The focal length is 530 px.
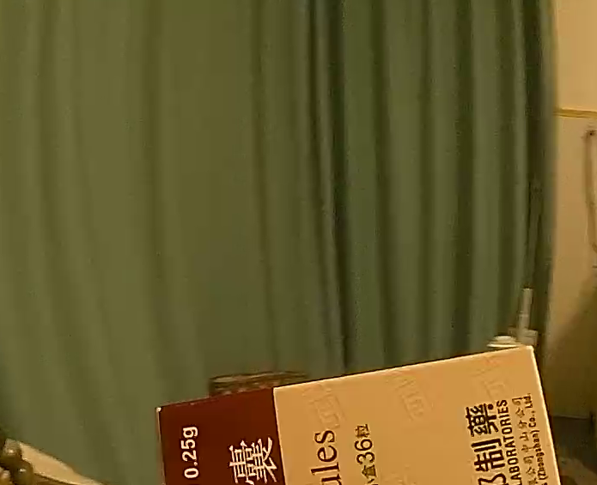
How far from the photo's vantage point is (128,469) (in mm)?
1123

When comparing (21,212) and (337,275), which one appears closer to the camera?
(21,212)

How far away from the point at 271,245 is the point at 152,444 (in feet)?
2.706

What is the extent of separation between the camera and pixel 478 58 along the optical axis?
173.0cm

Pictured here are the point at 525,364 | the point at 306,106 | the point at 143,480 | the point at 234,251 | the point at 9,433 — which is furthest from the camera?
the point at 306,106

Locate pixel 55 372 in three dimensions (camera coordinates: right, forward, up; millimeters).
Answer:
(-506, 986, -242)

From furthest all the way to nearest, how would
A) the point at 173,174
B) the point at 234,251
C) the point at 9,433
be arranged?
the point at 234,251
the point at 173,174
the point at 9,433

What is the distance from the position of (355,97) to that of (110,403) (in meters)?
1.392

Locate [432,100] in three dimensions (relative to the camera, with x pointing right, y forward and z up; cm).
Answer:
(46.6, 183.9, 52.9)

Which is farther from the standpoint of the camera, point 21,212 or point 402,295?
point 402,295

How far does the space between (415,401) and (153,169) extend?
128.8 centimetres

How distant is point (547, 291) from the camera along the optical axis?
5.586 feet

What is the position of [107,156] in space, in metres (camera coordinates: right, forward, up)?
(-0.427, 1.128, 0.202)

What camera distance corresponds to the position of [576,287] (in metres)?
1.654

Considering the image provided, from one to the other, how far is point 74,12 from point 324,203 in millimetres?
1235

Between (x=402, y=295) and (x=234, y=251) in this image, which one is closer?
(x=234, y=251)

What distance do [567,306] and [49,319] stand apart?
1.604 meters

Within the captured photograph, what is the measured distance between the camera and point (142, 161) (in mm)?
1254

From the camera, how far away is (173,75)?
1.331m

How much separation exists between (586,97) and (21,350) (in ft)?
5.798

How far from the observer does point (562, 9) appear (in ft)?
5.089

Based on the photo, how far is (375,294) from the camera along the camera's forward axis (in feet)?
6.710

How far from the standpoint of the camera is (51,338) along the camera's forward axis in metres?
0.984
